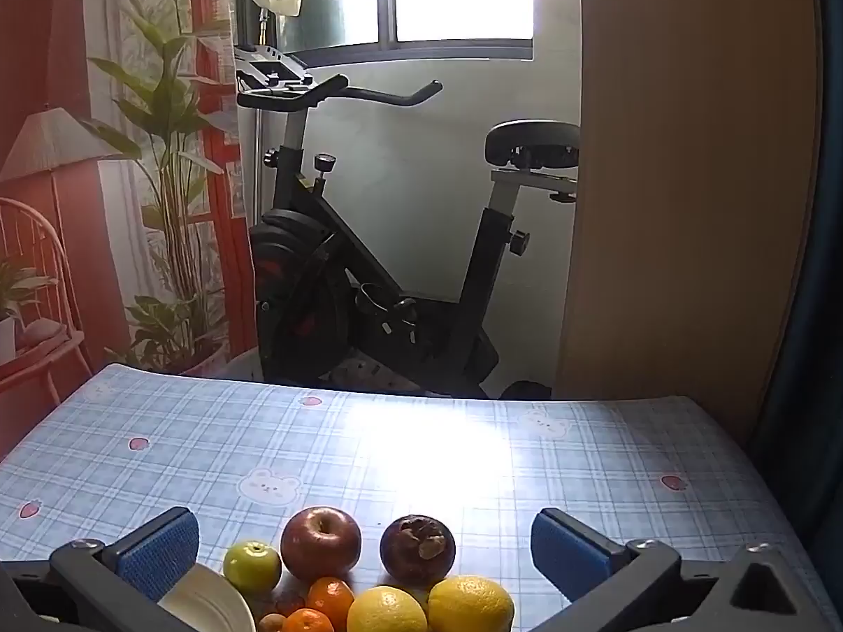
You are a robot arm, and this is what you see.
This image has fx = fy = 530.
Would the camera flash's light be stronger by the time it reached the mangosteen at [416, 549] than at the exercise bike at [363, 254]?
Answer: yes
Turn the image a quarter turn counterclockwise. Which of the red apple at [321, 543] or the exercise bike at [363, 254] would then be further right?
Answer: the red apple
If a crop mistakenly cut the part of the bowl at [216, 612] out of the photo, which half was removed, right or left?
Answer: left
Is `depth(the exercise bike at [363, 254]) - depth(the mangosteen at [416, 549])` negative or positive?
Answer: positive
